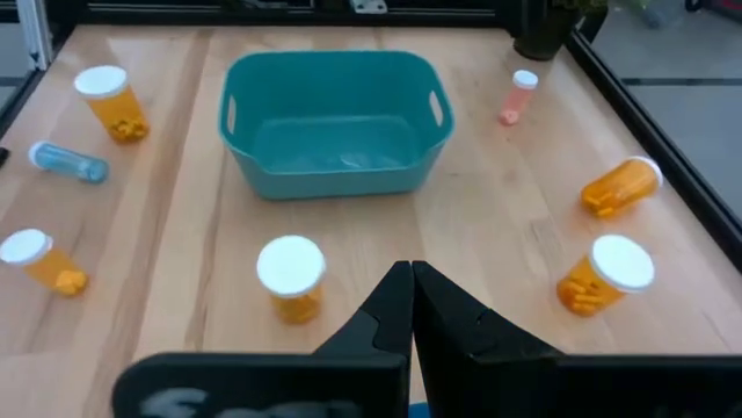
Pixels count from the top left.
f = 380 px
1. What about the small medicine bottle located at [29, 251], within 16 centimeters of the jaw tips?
Nope.
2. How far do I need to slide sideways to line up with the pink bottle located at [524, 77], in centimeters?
Right: 15.8 centimeters.
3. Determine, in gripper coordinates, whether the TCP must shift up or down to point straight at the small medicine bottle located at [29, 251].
Down.
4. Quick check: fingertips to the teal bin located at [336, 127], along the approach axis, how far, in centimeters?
About 34.1 centimeters.
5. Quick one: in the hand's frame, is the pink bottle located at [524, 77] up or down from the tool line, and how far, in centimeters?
Up: 4.8 centimeters.
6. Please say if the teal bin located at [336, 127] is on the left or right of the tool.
Left.
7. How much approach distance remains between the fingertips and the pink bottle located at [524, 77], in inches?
About 13.7 inches.
